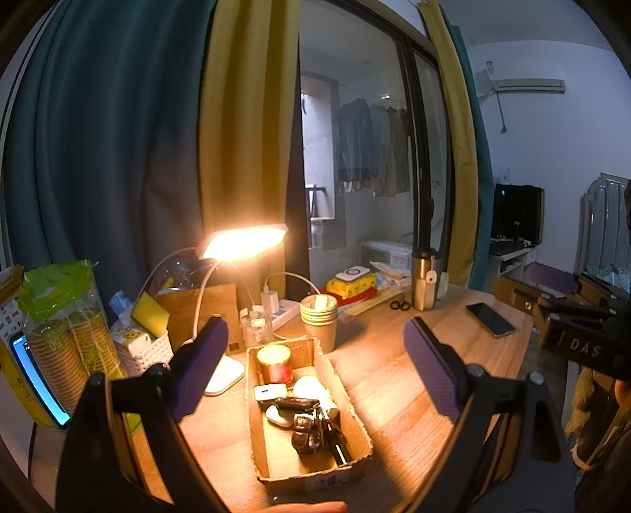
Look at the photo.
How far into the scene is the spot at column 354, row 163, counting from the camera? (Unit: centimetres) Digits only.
176.5
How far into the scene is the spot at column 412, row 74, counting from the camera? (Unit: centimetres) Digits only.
104.7
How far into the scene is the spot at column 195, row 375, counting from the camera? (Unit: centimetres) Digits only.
7.7
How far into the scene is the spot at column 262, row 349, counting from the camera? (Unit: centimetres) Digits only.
39.4
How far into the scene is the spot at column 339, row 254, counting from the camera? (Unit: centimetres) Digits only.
268.3
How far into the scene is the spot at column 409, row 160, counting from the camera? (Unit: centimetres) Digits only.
172.8
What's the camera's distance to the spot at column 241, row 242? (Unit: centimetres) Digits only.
29.6
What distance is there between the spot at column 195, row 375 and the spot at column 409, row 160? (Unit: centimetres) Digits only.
200.8
